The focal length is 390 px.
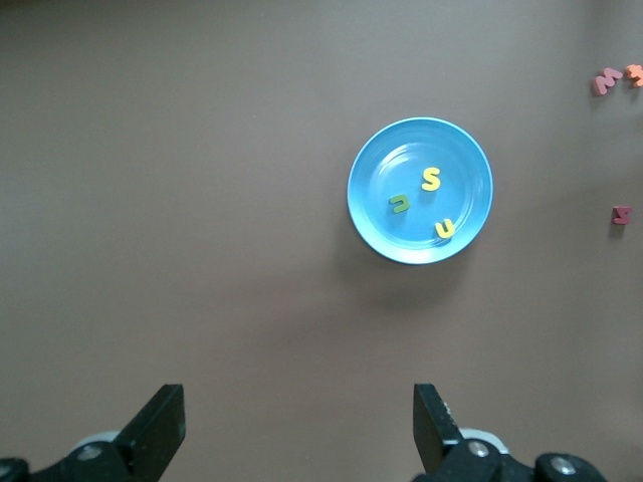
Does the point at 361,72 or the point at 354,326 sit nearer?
the point at 361,72

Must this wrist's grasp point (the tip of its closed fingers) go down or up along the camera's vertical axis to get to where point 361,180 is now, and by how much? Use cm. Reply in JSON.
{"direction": "up", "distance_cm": 15.1}

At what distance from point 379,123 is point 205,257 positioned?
1.019 feet

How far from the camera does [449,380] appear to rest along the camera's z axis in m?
0.590

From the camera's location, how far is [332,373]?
58.8cm

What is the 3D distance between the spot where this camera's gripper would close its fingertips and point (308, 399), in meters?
0.464

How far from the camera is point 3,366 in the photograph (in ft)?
1.924

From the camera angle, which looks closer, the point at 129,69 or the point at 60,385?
the point at 129,69

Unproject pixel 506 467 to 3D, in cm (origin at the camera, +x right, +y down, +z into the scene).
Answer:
(4.7, 5.7, 9.9)

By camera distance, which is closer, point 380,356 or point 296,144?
point 296,144

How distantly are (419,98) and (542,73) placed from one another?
170mm

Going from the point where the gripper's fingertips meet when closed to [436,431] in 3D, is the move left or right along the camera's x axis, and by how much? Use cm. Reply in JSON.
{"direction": "right", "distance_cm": 4.4}

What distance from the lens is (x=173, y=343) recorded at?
581mm

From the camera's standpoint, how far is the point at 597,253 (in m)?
0.563

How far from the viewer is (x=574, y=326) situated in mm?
579

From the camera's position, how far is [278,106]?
0.532m

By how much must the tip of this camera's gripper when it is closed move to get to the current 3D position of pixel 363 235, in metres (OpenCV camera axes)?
(0.063, -0.076, 0.367)

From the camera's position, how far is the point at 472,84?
0.528 meters

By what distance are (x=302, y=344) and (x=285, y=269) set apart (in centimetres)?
11.7

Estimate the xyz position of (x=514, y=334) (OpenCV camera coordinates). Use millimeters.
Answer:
(285, 134, 580)

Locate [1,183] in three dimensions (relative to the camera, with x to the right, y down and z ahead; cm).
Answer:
(-45.7, -8.8, 54.6)

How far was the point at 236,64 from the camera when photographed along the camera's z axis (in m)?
0.523

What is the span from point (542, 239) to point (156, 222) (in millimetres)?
556

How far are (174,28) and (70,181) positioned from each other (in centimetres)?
25.6

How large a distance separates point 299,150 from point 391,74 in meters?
0.160
